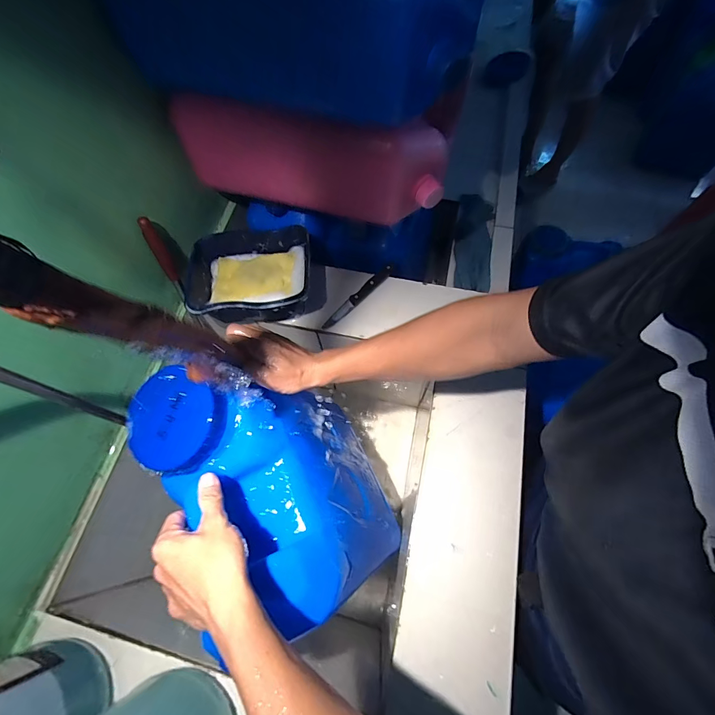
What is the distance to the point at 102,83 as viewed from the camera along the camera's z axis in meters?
0.468

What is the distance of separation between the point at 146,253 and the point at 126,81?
0.732 ft

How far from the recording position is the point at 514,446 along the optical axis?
1.771 feet

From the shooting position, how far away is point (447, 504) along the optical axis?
1.677ft

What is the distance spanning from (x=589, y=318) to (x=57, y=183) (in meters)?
0.565

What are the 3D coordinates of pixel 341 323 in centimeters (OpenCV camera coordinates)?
(-2.7, -6.0, 62.9)

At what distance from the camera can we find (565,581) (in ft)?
1.111

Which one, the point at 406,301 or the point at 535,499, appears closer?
the point at 535,499

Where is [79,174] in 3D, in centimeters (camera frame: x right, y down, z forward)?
(-34.1, -22.4, 43.7)

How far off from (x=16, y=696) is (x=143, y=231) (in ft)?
1.818

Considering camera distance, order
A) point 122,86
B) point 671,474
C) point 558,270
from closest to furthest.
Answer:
1. point 671,474
2. point 122,86
3. point 558,270

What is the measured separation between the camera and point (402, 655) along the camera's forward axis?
0.441m

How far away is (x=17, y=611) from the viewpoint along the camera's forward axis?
0.470m

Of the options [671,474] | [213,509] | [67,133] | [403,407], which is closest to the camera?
[671,474]

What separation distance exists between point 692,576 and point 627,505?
7.2cm

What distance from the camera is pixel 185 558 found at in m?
0.309

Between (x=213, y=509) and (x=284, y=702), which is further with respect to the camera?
(x=213, y=509)

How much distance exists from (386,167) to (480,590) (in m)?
0.600

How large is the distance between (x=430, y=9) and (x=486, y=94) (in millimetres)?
1012

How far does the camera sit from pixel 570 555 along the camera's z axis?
0.337 meters

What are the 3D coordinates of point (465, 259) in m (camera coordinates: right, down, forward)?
(0.255, -0.230, 0.839)

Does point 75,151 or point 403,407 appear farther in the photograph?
point 403,407

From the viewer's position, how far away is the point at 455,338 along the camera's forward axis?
37.9 cm
